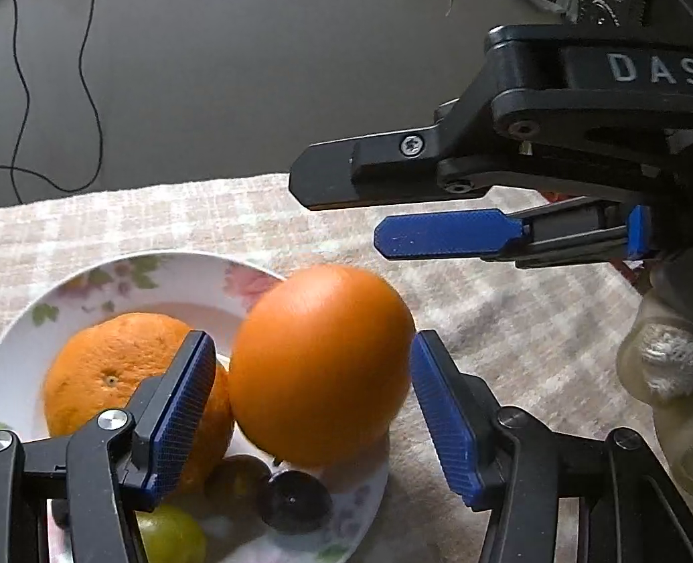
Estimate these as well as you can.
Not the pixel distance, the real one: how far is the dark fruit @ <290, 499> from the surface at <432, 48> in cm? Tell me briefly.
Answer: 68.7 centimeters
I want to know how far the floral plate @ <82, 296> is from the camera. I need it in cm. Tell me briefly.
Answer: Roughly 17.6 centimeters from the viewpoint.
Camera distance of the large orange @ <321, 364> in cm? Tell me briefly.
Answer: 12.4 centimeters, roughly.
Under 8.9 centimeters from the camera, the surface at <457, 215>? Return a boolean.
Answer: False
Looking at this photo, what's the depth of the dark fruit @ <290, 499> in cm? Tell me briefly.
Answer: Close to 13.1 centimeters.
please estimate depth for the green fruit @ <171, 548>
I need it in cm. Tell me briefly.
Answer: Somewhere near 10.3 centimeters.
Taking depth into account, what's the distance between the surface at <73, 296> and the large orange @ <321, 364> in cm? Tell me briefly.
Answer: Close to 13.8 centimeters.
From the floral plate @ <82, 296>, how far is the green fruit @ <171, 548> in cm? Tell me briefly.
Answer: Just about 13.2 centimeters.
